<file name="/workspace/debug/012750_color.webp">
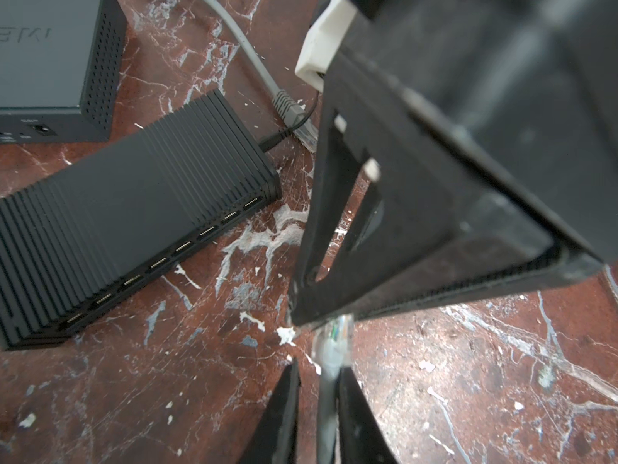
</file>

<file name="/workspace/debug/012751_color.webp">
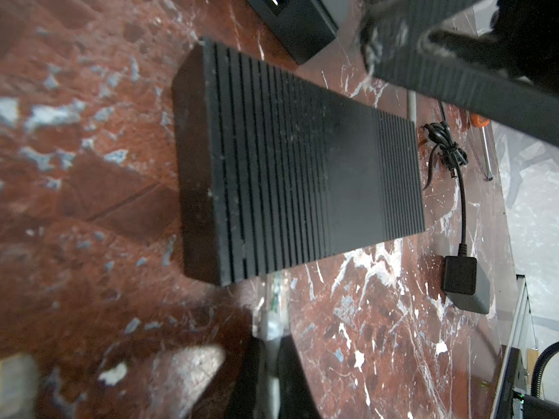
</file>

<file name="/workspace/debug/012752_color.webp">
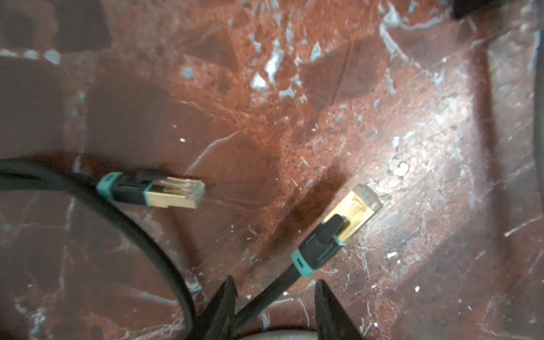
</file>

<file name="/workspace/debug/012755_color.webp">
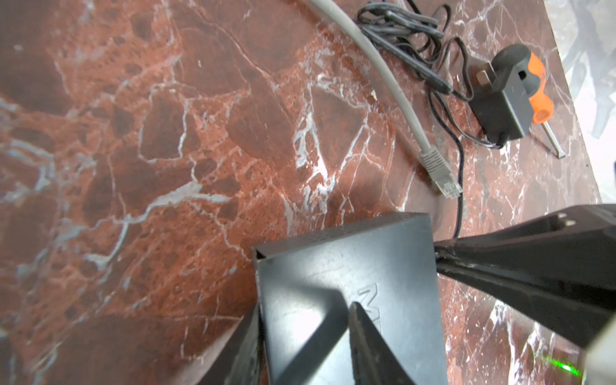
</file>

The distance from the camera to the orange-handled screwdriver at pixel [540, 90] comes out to 0.202m.
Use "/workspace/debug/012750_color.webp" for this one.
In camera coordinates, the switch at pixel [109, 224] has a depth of 0.132m.
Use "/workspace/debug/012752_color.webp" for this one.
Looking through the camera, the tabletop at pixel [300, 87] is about 0.087m away.
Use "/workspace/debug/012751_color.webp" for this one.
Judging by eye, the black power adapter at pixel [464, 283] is 0.222m from the camera.
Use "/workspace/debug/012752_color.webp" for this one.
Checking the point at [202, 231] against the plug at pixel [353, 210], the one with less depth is the plug at pixel [353, 210].
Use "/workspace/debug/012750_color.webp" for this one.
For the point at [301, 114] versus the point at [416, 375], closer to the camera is the point at [416, 375].
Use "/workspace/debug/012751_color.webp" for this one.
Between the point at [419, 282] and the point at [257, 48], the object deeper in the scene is the point at [419, 282].
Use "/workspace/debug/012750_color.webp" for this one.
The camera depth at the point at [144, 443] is 0.130m.
